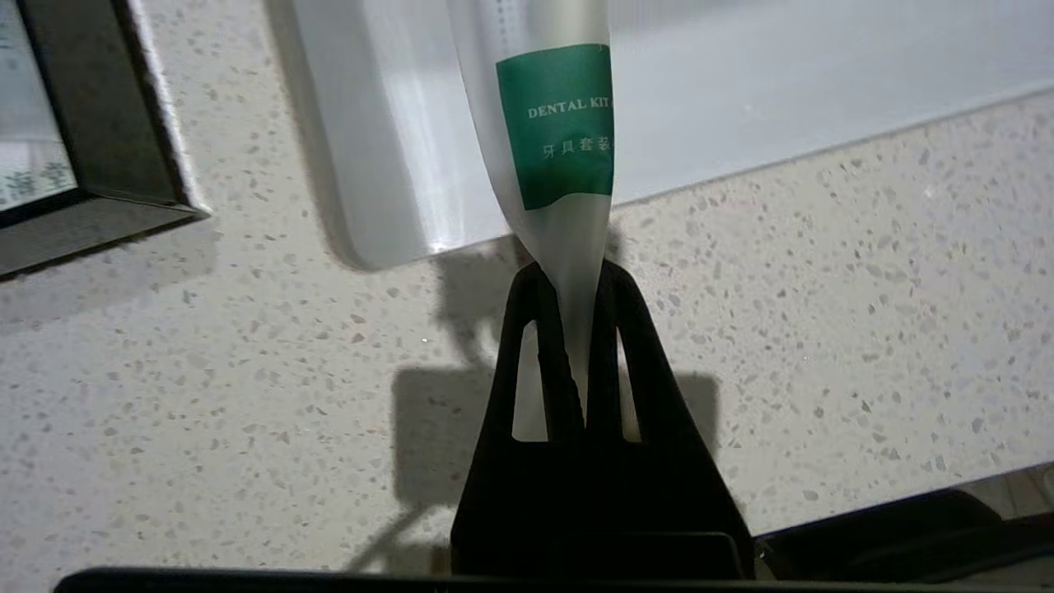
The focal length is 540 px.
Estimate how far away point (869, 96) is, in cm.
32.4
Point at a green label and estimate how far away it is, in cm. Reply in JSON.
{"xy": [554, 81], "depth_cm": 10.1}
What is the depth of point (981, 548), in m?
0.360
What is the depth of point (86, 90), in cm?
16.2
